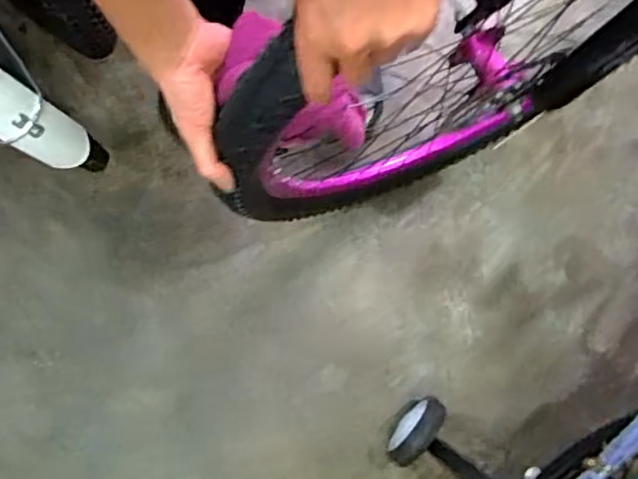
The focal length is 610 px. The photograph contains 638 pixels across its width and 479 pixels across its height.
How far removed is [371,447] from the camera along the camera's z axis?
3.078 ft

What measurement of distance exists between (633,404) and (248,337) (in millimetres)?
594

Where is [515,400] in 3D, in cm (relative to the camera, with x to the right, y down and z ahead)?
(30.4, 25.1, 97.4)

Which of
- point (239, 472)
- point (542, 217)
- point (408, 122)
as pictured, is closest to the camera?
point (408, 122)

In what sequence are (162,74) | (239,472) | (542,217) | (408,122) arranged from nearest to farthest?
(162,74) → (408,122) → (239,472) → (542,217)

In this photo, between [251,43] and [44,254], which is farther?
[44,254]

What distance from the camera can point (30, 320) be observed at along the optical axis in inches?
37.95

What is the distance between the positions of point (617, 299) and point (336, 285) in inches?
17.61

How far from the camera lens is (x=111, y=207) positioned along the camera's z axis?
101.1cm

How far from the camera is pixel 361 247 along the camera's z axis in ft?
3.321

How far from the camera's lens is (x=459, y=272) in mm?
1017

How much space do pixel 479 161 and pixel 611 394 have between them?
1.361 ft

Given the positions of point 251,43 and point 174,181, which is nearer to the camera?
point 251,43

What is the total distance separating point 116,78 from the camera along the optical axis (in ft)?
3.371

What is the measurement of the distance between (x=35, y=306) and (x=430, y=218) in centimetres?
66.2

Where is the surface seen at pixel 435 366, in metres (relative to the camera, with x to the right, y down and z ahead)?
(0.182, 0.202, 0.982)

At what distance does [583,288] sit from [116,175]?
0.789 metres

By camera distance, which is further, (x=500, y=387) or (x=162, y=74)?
(x=500, y=387)

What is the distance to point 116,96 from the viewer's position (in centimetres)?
102.4

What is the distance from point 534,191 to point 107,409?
2.513 feet

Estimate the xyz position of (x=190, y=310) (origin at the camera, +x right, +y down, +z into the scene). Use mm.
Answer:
(-204, 112, 954)

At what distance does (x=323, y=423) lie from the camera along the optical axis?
0.936 metres

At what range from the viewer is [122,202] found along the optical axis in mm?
1012
